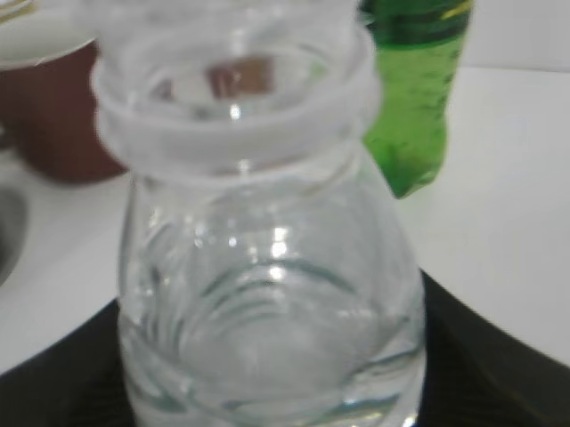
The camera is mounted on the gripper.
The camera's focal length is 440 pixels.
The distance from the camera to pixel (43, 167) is 25.8 cm.
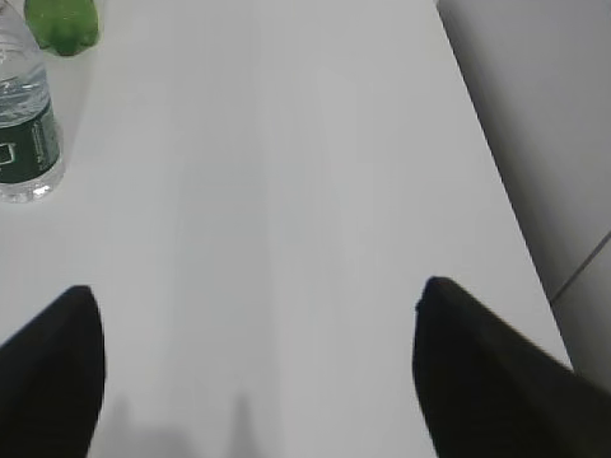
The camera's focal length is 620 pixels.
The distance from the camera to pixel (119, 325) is 38.0 cm.
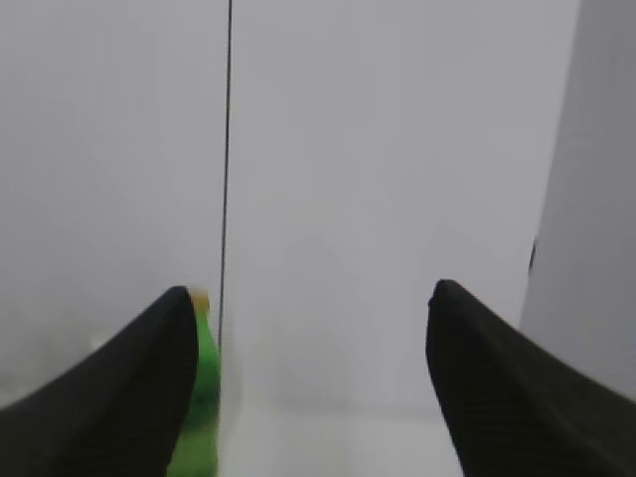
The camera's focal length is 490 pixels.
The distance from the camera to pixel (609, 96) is 45.8 cm.
